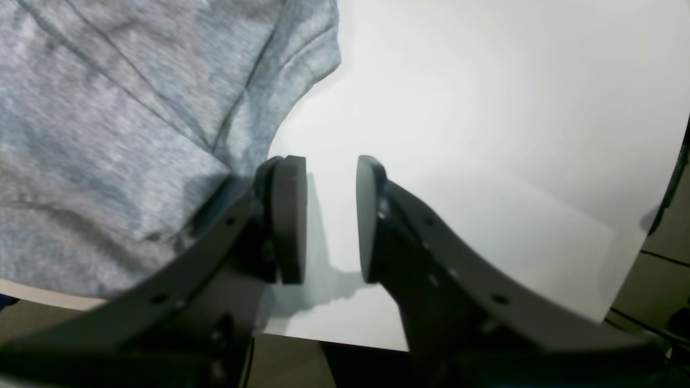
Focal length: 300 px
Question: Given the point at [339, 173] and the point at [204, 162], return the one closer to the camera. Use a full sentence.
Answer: Checking the point at [339, 173] against the point at [204, 162], the one with less depth is the point at [204, 162].

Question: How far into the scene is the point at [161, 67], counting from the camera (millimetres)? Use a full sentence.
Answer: The point at [161, 67] sits 150mm from the camera.

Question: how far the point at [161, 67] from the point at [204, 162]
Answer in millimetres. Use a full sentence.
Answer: The distance of the point at [161, 67] from the point at [204, 162] is about 51mm.

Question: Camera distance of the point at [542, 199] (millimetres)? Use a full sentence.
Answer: Measured from the camera, the point at [542, 199] is 239mm away.

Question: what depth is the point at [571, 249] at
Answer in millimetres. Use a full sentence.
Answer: The camera is separated from the point at [571, 249] by 262mm.

